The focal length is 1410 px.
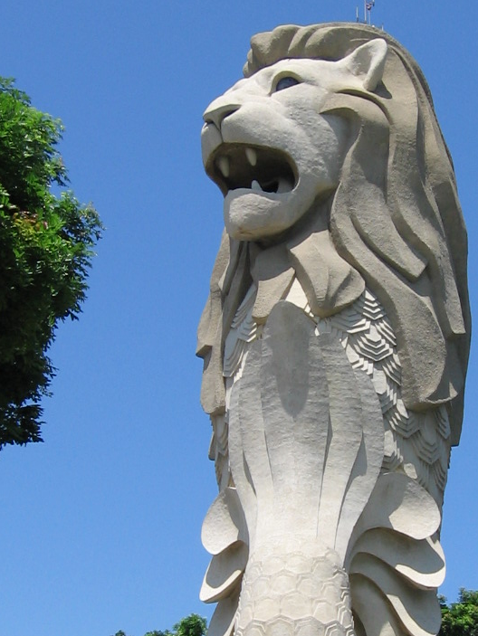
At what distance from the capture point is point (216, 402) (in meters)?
22.6

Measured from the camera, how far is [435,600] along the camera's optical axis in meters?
21.3

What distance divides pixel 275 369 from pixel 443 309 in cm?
311

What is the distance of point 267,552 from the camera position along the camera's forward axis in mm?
20341

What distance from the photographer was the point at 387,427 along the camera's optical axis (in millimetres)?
21451

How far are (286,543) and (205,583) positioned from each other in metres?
2.48

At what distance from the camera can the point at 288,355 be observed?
21.5 metres

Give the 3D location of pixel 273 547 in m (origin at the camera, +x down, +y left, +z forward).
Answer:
(3.34, -0.51, 20.34)

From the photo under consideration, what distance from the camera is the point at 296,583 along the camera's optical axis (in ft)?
65.2

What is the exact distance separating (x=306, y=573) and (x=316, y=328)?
3.79 m

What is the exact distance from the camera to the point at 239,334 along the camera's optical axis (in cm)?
2231

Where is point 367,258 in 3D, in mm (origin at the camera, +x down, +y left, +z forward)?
(-921, -1981, 21760)

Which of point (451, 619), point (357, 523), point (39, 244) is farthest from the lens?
point (451, 619)

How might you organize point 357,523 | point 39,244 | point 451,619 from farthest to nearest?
point 451,619, point 357,523, point 39,244

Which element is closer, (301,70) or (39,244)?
(39,244)

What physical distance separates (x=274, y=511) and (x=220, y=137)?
599 centimetres

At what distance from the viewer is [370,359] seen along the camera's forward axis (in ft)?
70.6

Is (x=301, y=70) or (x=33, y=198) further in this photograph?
(x=301, y=70)

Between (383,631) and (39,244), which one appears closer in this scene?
(39,244)

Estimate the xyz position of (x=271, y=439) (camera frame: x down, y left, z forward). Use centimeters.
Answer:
(184, -49, 2131)

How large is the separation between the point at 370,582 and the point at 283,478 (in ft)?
6.74

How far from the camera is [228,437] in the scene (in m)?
22.1

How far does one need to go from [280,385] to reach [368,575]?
3157 mm
